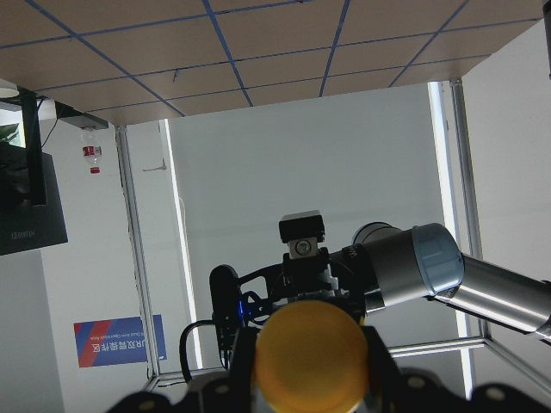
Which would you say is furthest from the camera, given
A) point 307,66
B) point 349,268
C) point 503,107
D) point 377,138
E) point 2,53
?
point 377,138

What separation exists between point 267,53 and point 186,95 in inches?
12.99

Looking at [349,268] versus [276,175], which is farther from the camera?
[276,175]

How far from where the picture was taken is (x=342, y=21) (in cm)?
79.0

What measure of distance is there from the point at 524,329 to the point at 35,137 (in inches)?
48.21

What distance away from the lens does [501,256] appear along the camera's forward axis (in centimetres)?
224.1

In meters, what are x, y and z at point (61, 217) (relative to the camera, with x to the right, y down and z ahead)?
(-0.727, 0.036, 1.349)

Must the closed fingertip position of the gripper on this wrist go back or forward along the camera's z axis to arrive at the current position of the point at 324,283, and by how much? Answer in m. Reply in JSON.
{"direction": "forward", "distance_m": 0.127}

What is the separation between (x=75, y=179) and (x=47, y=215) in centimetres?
136.8

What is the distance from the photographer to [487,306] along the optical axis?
54.8cm

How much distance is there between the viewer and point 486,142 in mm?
2183

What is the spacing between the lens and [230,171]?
98.96 inches

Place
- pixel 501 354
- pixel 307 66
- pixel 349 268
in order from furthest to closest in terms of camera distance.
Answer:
pixel 501 354
pixel 307 66
pixel 349 268

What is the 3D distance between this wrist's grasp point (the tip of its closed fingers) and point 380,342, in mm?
33

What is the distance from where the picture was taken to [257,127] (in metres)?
2.489

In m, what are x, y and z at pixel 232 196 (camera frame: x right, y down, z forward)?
(-0.280, -0.063, 2.521)

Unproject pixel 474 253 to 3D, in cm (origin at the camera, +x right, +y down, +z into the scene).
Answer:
(68.4, 16.3, 138.6)

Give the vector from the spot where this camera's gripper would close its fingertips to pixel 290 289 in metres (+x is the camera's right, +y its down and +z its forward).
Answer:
(-0.002, 0.005, 0.142)

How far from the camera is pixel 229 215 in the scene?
252.9 cm

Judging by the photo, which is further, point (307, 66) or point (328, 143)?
point (328, 143)

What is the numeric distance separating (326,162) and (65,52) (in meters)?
1.855

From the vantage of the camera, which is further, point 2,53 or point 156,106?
point 156,106

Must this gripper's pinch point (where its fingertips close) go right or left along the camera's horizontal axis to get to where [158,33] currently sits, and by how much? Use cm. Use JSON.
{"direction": "left", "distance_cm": 22.8}

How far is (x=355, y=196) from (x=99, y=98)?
171.0cm

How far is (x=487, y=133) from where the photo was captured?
2176 millimetres

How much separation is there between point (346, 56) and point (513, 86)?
1.573 meters

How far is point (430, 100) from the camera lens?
94.22 inches
